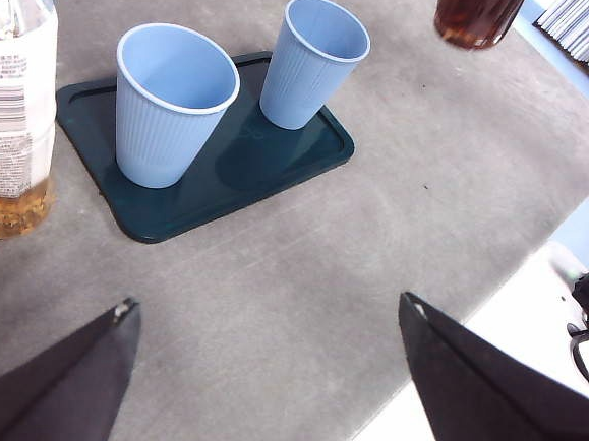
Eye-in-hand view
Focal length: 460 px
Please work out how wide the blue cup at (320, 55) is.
7.1 centimetres
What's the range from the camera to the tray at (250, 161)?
44.0 centimetres
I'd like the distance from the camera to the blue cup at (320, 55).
39.1 centimetres
